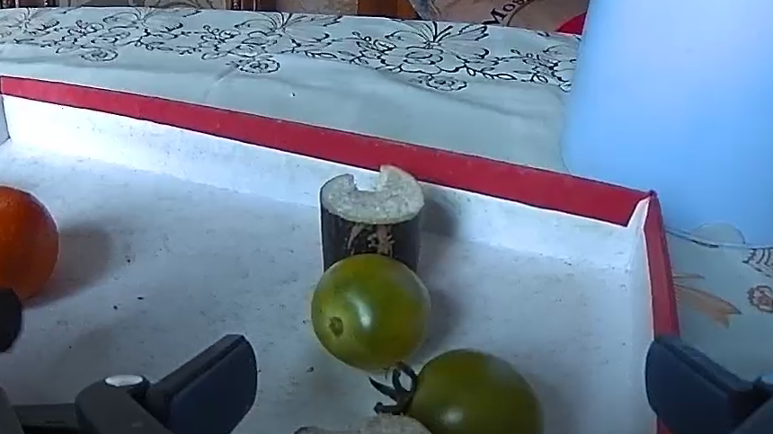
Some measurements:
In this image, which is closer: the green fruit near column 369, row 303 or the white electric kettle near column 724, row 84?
the green fruit
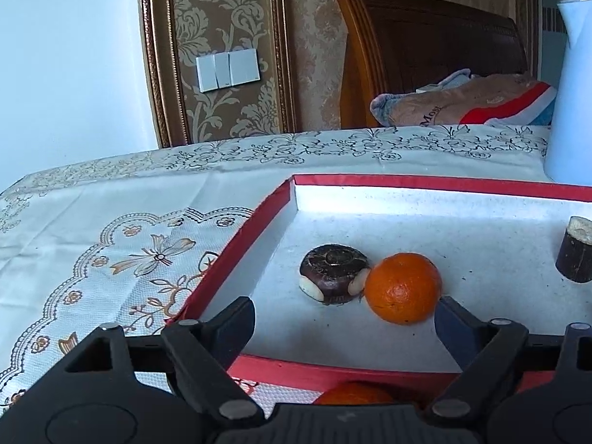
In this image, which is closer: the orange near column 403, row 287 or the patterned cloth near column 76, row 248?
the orange
